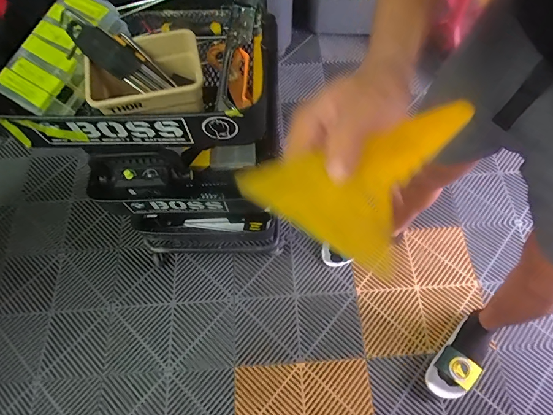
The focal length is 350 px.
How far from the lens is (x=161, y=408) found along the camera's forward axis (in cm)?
99.9

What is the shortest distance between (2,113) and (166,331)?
0.797 metres

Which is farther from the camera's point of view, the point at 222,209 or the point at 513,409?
the point at 513,409

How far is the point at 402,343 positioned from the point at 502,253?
0.466 m

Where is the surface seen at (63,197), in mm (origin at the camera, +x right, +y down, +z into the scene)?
(-769, -34, 1257)

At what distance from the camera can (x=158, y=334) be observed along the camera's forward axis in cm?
108.2

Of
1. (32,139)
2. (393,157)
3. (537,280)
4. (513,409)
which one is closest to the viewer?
(393,157)

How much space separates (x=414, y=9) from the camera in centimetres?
28.9

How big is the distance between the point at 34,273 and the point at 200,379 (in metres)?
0.668

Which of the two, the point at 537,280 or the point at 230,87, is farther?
the point at 537,280

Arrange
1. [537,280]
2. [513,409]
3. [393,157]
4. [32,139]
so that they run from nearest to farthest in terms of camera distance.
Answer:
[393,157]
[32,139]
[537,280]
[513,409]

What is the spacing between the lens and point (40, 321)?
3.591 ft

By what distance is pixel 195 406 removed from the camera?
1.001 m

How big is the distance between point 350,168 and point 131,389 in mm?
1072

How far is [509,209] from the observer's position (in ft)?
3.989

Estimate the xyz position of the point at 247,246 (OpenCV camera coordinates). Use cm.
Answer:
(-9.0, 12.1, 108.2)

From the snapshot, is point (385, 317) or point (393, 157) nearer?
point (393, 157)

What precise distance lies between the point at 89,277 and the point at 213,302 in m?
0.433

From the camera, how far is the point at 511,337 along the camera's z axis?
3.485ft

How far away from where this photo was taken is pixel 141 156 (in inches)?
27.34

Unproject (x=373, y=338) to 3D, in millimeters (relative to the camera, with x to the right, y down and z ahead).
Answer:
(300, 404, 1073)

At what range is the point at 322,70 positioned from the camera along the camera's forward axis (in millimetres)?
1479

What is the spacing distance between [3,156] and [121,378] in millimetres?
1005
